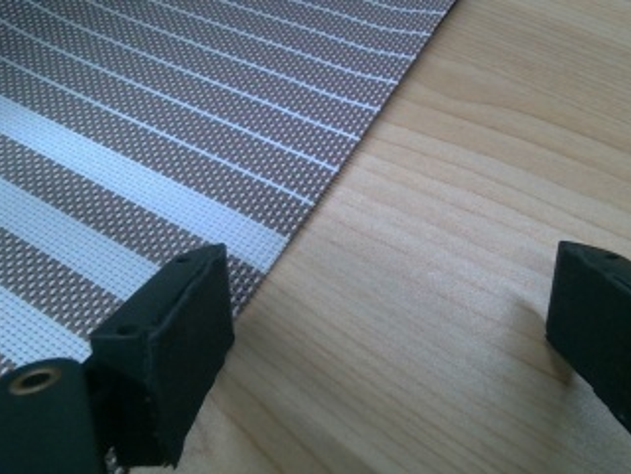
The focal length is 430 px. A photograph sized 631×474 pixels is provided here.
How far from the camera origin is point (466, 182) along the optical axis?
121mm

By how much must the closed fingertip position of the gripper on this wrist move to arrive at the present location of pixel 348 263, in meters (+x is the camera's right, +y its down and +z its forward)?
(-0.010, -0.002, 0.001)

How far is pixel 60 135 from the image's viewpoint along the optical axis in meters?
0.137

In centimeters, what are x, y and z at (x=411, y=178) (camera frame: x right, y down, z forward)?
(2.8, -1.7, 12.3)

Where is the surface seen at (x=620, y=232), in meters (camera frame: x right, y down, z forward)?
(0.084, -0.001, 0.111)

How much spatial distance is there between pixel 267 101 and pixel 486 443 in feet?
0.374

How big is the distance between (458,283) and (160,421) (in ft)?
0.246

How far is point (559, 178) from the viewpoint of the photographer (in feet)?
0.395

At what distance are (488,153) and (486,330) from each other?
56mm

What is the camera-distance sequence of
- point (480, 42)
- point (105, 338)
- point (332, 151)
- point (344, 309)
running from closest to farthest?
point (105, 338) → point (344, 309) → point (332, 151) → point (480, 42)

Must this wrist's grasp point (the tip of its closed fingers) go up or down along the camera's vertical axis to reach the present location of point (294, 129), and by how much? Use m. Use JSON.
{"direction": "up", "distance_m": 0.042}

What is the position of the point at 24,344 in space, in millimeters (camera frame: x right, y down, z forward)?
(-68, 25, 106)

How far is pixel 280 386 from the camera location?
98mm

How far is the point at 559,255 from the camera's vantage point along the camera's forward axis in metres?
0.082

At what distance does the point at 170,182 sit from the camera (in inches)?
4.97

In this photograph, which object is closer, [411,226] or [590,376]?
[590,376]

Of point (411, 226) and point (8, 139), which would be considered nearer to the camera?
point (411, 226)

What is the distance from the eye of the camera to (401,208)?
0.389 feet

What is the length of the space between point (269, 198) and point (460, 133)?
2.46 inches

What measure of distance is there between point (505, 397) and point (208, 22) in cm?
15.6

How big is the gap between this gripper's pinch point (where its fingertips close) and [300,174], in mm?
37

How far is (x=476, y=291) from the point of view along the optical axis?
10.6cm

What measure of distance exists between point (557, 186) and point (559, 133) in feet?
0.069

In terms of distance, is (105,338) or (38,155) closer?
(105,338)

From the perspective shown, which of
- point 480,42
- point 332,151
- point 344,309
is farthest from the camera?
point 480,42

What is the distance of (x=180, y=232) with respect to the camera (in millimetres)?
118

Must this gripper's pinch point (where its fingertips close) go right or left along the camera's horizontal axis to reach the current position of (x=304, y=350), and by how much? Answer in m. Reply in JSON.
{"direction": "left", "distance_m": 0.021}
